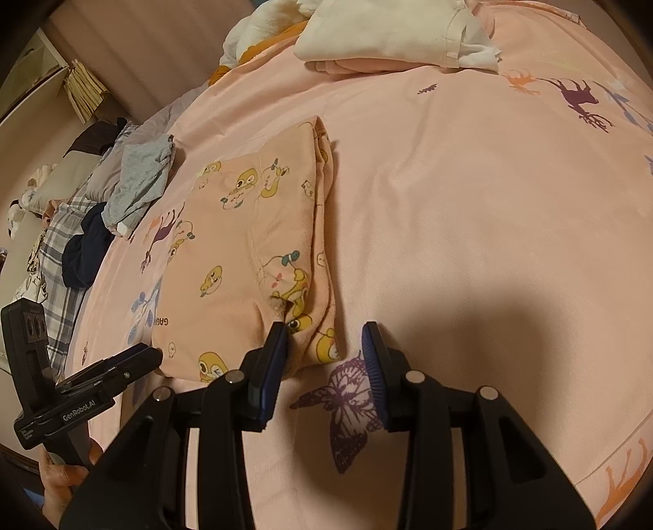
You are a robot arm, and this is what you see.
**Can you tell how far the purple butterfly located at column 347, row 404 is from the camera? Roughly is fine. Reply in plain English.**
The estimated depth of the purple butterfly located at column 347, row 404 from the camera is 0.11 m.

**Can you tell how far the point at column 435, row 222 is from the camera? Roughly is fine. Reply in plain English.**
The estimated depth of the point at column 435, row 222 from the camera is 0.14 m.

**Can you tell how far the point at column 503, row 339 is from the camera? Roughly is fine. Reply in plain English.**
The estimated depth of the point at column 503, row 339 from the camera is 0.09 m.

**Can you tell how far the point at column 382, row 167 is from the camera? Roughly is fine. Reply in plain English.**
The estimated depth of the point at column 382, row 167 from the camera is 0.18 m.

